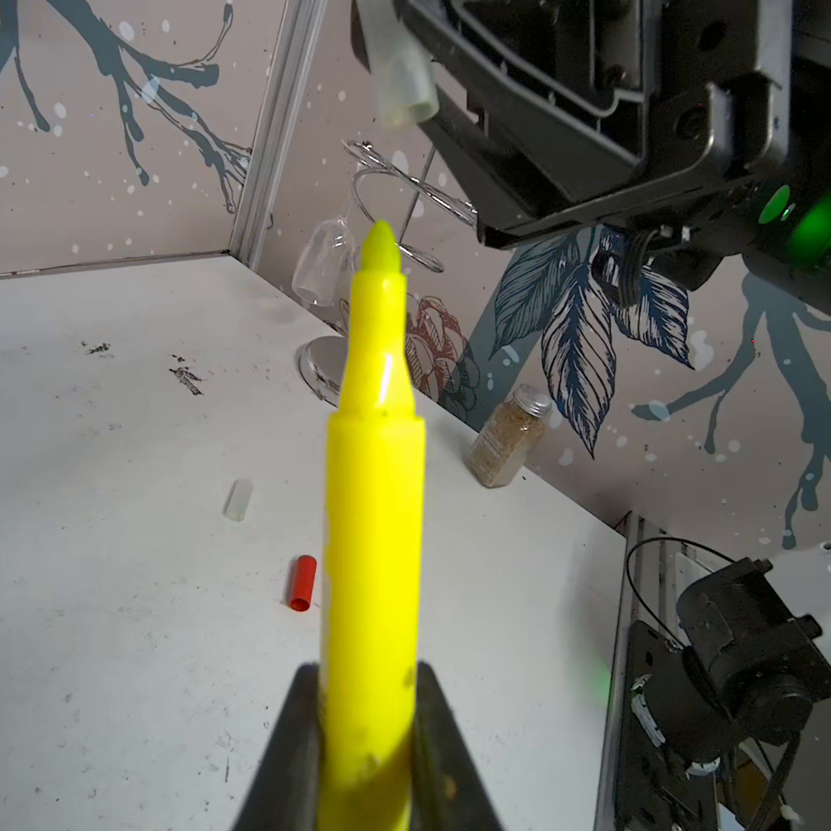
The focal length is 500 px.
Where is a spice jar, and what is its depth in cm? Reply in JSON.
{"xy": [514, 427], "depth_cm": 56.2}
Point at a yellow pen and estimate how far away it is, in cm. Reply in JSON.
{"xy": [376, 427], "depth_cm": 6.5}
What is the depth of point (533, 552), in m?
0.538
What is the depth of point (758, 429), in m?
0.584
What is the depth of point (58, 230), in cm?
61.4
